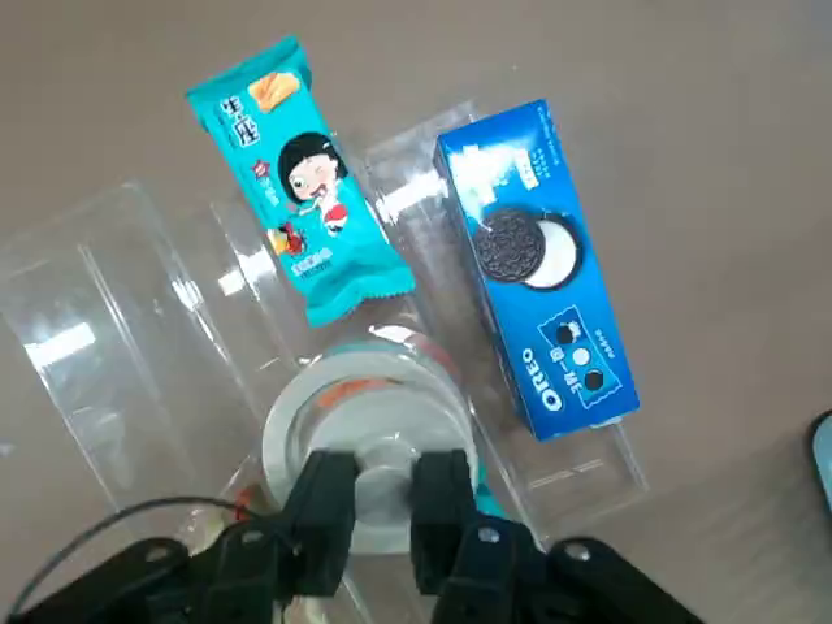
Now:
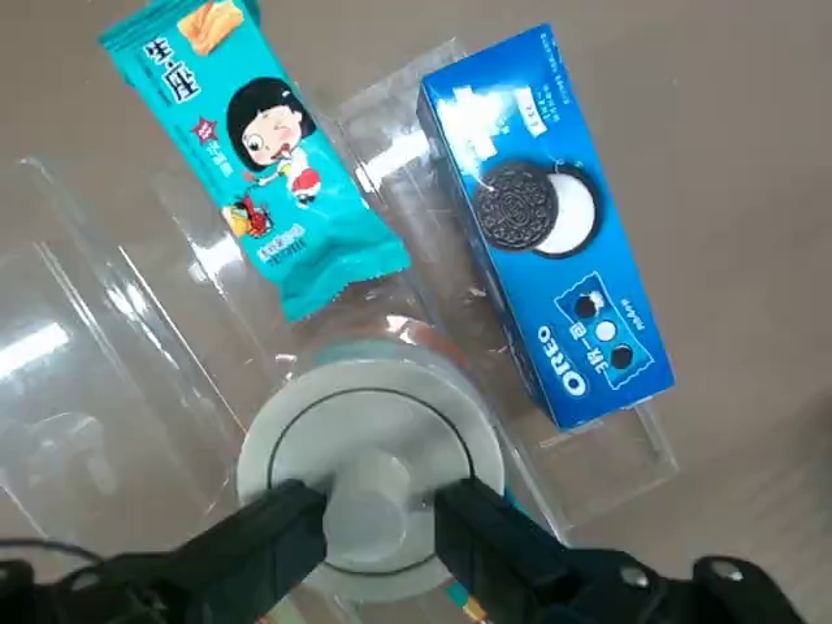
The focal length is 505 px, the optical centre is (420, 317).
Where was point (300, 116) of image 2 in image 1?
[336, 163]
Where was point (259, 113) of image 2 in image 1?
[304, 159]
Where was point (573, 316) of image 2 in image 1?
[554, 342]
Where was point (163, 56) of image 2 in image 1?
[234, 111]
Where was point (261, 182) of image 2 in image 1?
[301, 213]
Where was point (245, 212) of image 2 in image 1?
[285, 235]
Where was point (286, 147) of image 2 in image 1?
[323, 187]
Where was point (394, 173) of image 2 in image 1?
[410, 209]
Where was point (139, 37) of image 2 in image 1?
[218, 94]
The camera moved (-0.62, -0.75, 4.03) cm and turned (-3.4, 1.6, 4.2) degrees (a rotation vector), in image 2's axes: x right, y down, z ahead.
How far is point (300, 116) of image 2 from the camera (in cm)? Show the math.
In image 1: (336, 163)
Lens distortion: small
With the camera's turn undone = (336, 163) rotated by (3.4, -1.6, -4.2) degrees = (307, 136)
Parallax in y = 136 - 116 = 20 px
Pixels from centre = 136 - 317 = -181 px
Depth = (focal length * move down - pixels from centre * move ahead) / parallax = (505 * (-0.75) - (-181) * 4.03) / 20 = (-378.75 - (-729.43)) / 20 = 350.68 / 20 = 17.5 cm
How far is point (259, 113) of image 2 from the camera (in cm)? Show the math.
In image 1: (304, 159)
Lens distortion: small
With the camera's turn undone = (304, 159) rotated by (3.4, -1.6, -4.2) degrees = (274, 134)
Parallax in y = 134 - 113 = 21 px
Pixels from centre = 134 - 317 = -183 px
Depth = (focal length * move down - pixels from centre * move ahead) / parallax = (505 * (-0.75) - (-183) * 4.03) / 21 = (-378.75 - (-737.49)) / 21 = 358.74 / 21 = 17.1 cm
